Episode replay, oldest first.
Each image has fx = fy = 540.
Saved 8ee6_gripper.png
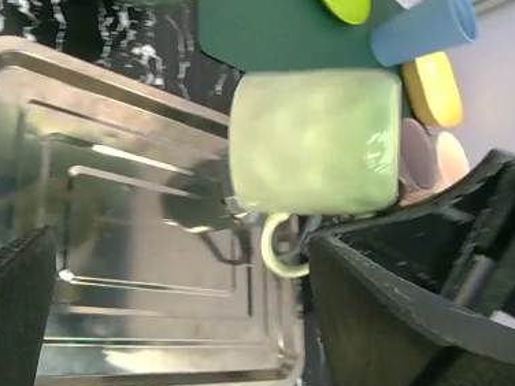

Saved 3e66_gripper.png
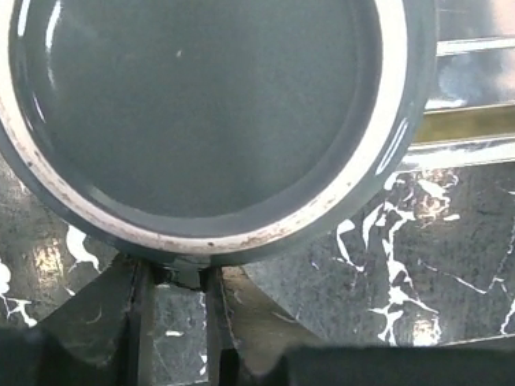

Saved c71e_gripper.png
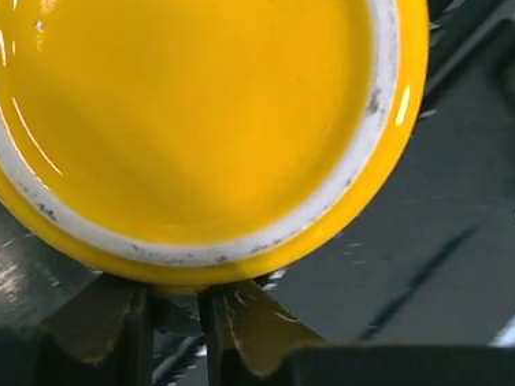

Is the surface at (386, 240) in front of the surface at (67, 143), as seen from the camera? no
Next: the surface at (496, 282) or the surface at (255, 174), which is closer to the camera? the surface at (255, 174)
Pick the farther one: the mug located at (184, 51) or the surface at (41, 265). the surface at (41, 265)
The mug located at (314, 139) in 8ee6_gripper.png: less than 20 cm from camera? no
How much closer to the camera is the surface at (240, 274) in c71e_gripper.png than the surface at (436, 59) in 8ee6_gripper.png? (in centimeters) 82.7 cm
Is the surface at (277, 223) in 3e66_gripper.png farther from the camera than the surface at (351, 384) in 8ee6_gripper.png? no
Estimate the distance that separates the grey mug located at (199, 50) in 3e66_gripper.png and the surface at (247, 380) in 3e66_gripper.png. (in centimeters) 5.0 cm
